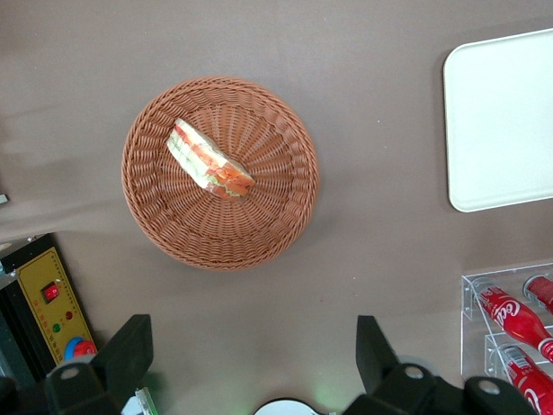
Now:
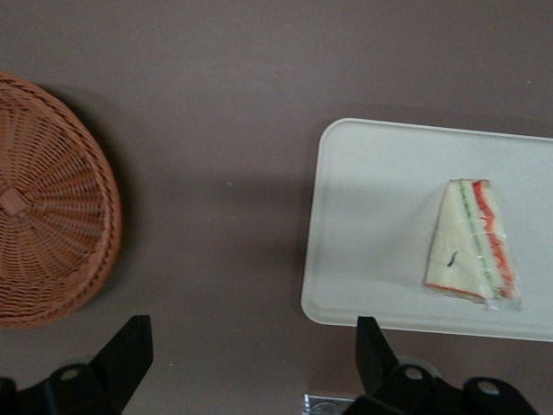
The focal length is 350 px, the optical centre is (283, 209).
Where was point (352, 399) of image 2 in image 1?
[501, 270]
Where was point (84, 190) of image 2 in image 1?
[276, 153]
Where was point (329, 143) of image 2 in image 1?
[450, 69]
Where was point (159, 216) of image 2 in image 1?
[330, 160]
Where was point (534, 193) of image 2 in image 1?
out of view
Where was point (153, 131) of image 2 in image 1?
[316, 96]
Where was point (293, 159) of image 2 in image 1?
[424, 89]
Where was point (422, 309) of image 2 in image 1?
[544, 181]
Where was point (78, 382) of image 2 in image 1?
on the gripper
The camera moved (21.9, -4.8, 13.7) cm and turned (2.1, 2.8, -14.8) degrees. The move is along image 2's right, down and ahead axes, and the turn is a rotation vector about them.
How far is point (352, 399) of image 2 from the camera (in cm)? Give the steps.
Match in image 1: (501, 270)
Lens distortion: small
Corrected for the turn = (501, 270) rotated by (-2.1, -2.8, 14.8) degrees = (456, 332)
Parallax in x = 456 − 352 = 104 px
Pixels from centre = 456 − 283 = 173 px
Depth = (focal length × move right − pixels from centre × move ahead) / parallax = (350 × 21.9 − 173 × 13.7) / 104 = (7665 − 2370.1) / 104 = 5294.9 / 104 = 50.9 cm
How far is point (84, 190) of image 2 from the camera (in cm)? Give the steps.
Match in image 1: (276, 153)
Lens distortion: small
Corrected for the turn = (276, 153) rotated by (-2.1, -2.8, 14.8) degrees = (272, 164)
Parallax in x = 272 − 84 = 188 px
Pixels from centre = 272 − 283 = -11 px
Depth = (focal length × move right − pixels from centre × move ahead) / parallax = (350 × 21.9 − (-11) × 13.7) / 188 = (7665 − (-150.7)) / 188 = 7815.7 / 188 = 41.6 cm
